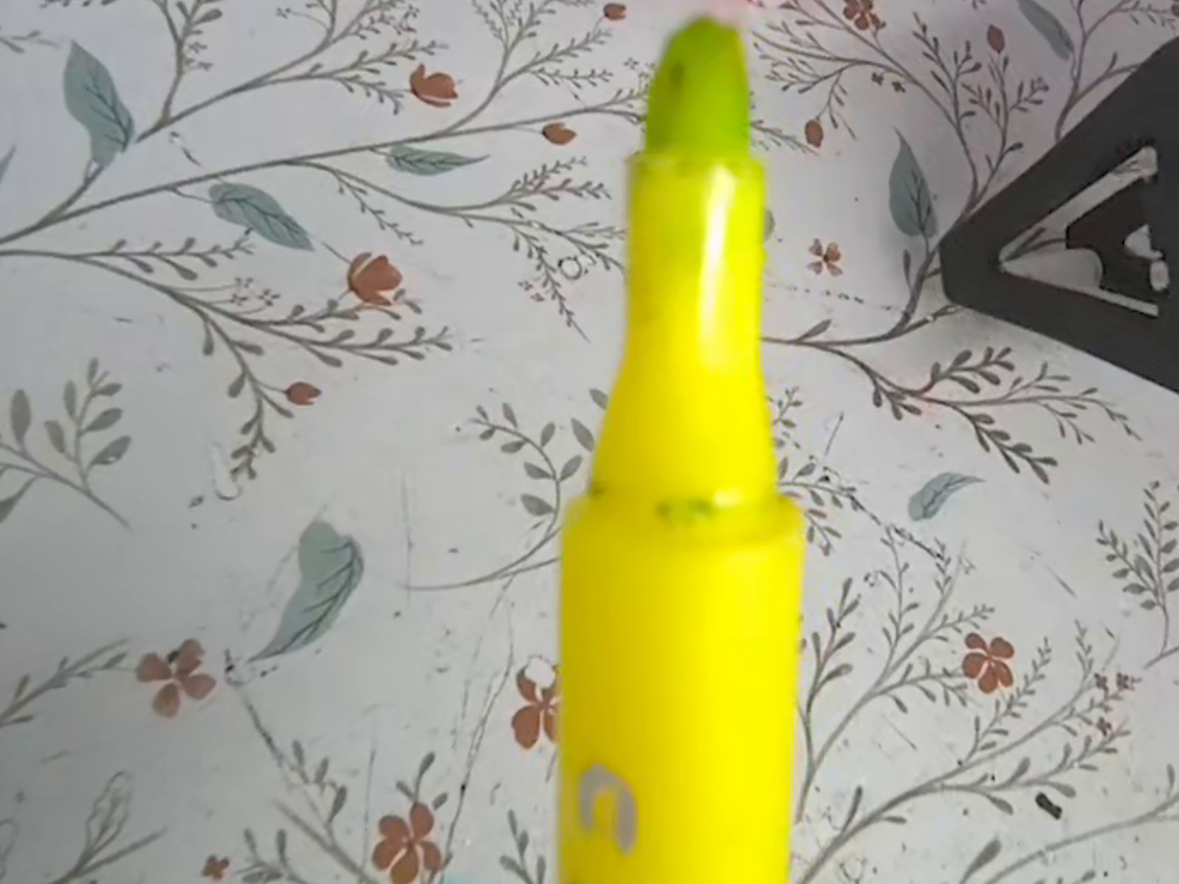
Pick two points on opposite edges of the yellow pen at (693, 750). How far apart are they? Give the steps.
Physical size ≈ 1.4 cm
Endpoints: (562, 748), (792, 752)
Size in pixels = √((792 − 562)² + (752 − 748)²) = 230 px
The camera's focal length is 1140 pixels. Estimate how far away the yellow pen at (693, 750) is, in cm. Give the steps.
Depth = focal length × physical size / size in pixels = 1140 × 1.4 / 230 = 6.9 cm
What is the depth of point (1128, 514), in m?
0.298
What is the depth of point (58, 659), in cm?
20.0
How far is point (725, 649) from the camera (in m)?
0.066
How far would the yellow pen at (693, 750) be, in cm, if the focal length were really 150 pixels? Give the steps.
Depth = focal length × physical size / size in pixels = 150 × 1.4 / 230 = 0.9 cm
